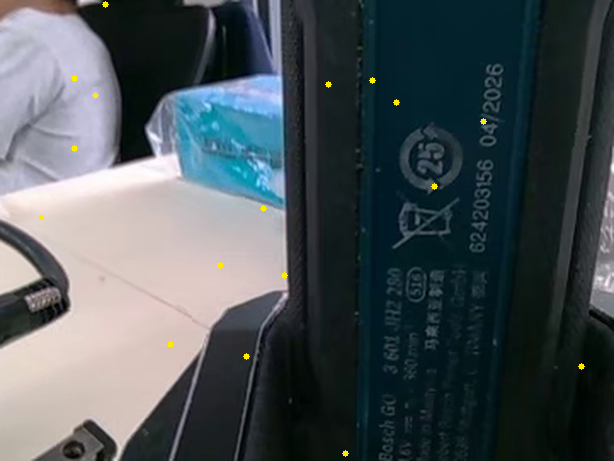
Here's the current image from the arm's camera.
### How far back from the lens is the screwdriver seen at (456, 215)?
64 millimeters

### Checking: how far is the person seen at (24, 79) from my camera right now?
1032 millimeters

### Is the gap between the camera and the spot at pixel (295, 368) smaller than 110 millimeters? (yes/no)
yes

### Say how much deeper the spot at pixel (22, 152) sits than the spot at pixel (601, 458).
990 millimeters

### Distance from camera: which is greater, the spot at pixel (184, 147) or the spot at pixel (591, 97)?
the spot at pixel (184, 147)

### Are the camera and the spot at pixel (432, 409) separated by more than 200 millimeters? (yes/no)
no

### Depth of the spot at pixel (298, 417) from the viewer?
78 millimeters

